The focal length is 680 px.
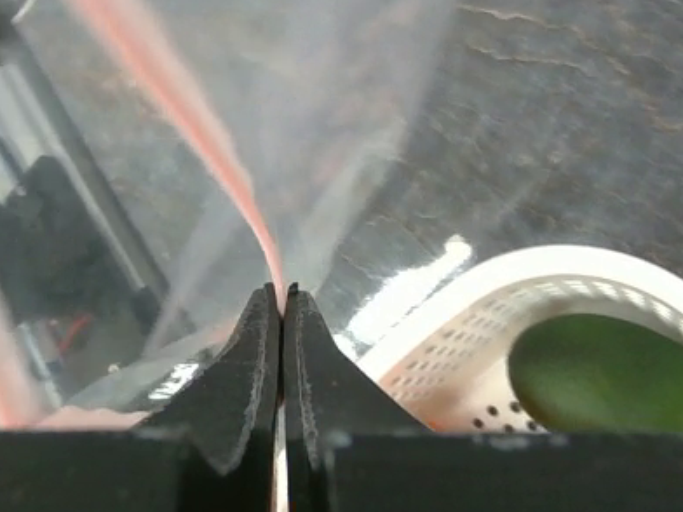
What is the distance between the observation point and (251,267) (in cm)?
44.4

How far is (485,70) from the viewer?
376mm

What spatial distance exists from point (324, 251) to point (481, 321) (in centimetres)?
13.7

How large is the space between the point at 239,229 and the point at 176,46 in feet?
0.48

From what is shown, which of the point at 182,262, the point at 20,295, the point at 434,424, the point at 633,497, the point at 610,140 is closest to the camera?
the point at 633,497

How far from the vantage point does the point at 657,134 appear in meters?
0.34

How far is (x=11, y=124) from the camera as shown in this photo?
56.0 centimetres

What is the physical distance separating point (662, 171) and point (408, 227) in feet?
0.44

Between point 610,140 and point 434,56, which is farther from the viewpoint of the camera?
point 434,56

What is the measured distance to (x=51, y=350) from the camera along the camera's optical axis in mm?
496

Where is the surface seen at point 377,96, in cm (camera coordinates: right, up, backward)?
(2.1, 9.6, -40.6)

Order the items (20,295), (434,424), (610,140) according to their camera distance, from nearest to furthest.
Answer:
1. (610,140)
2. (434,424)
3. (20,295)

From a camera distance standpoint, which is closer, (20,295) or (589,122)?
(589,122)

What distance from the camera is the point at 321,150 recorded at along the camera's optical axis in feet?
1.38

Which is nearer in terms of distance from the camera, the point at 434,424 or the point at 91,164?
the point at 434,424

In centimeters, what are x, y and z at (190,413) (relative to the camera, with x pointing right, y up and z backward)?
(-1.8, -1.9, -8.3)

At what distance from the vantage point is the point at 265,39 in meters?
0.44

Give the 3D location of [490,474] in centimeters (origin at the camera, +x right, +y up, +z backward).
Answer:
(0.7, -1.1, -3.5)

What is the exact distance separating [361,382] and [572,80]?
306 mm

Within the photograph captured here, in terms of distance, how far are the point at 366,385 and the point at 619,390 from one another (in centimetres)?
22.6

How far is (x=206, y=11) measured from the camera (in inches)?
18.35

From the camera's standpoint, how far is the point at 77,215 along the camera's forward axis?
51.5cm

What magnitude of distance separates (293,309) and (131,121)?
0.41 m
